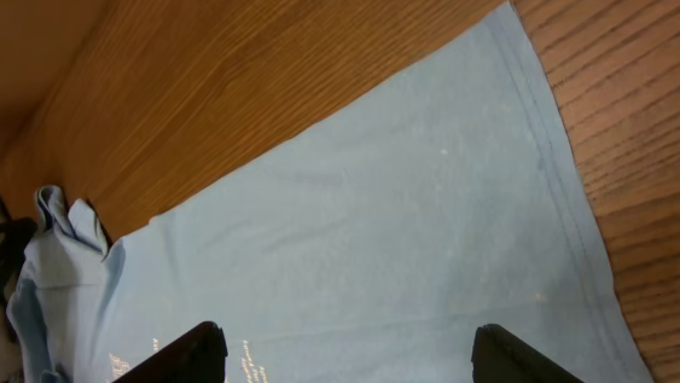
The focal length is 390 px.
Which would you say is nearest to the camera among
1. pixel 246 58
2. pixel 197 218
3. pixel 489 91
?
pixel 489 91

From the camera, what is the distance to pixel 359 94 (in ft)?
0.852

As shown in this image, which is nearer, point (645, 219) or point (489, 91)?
point (645, 219)

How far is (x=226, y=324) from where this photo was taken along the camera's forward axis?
0.329 meters

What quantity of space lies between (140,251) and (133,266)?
0.067 ft

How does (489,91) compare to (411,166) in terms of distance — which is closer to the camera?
(489,91)

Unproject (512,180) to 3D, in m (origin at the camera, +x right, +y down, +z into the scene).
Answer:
(0.094, -0.006, 0.211)

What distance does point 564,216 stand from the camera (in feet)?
0.650

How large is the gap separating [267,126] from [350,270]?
0.413ft

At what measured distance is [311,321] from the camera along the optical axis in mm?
283

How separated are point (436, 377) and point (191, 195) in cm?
24.8

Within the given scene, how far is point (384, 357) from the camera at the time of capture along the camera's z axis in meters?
0.253

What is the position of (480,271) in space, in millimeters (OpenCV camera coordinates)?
(80, 46, 221)

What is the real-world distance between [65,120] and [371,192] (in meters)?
0.409

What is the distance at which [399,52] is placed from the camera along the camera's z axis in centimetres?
24.4

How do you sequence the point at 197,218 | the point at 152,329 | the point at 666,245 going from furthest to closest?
the point at 152,329 → the point at 197,218 → the point at 666,245

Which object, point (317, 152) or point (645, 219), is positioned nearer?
point (645, 219)

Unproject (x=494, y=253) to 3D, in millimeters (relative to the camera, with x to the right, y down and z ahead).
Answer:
(87, 35, 217)

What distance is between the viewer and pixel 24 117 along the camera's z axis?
0.511 meters

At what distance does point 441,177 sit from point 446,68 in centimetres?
6.3

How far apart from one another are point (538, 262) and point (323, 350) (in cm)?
15.8

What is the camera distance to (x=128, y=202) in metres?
0.401

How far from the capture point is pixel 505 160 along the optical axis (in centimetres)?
21.3
